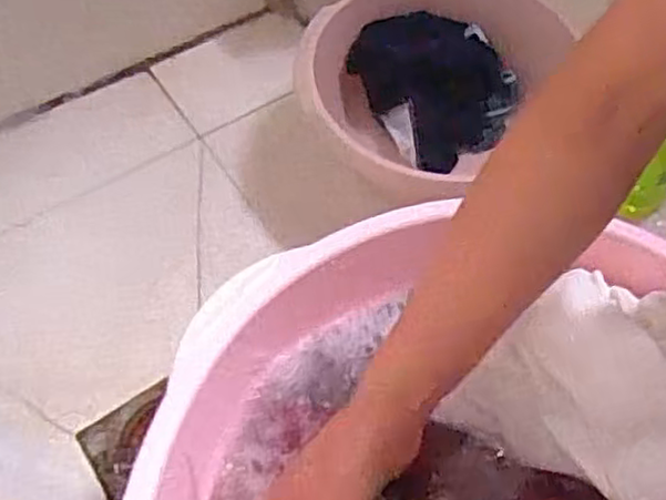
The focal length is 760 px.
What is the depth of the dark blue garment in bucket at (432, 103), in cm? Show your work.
Opposite edges: (386, 17), (479, 159)
Real size ≈ 16.9 cm
Size in pixels = √((479 − 386)² + (159 − 17)²) = 170 px
Depth = focal length × real size / size in pixels = 760 × 16.9 / 170 = 75.6 cm
